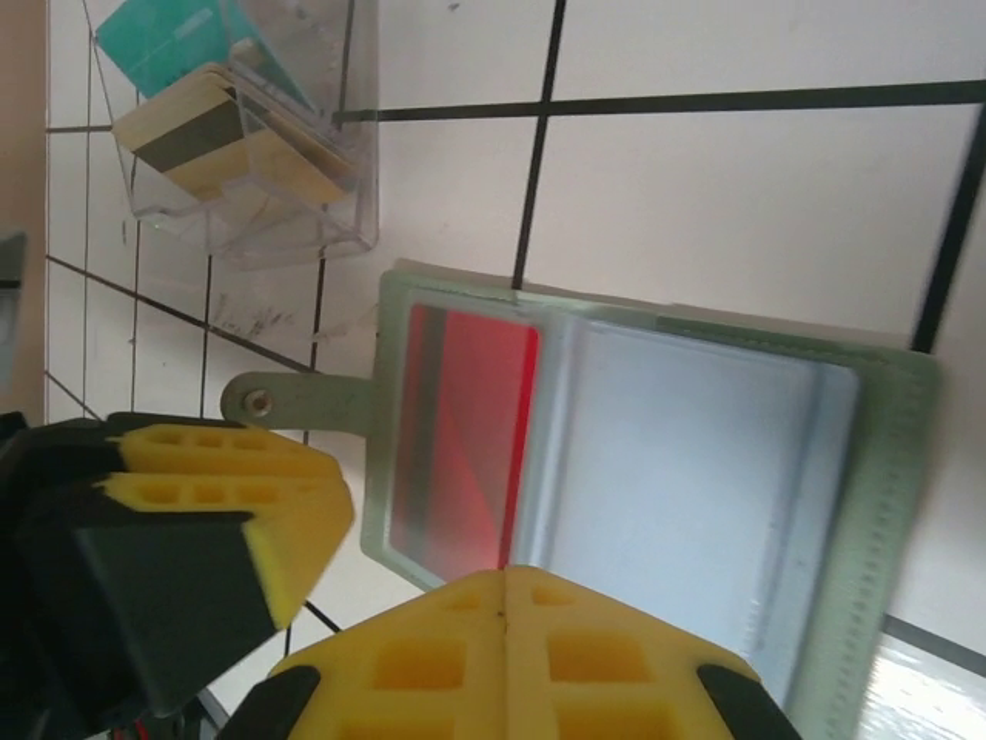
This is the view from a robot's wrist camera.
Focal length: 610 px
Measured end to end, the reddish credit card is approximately 86 millimeters.
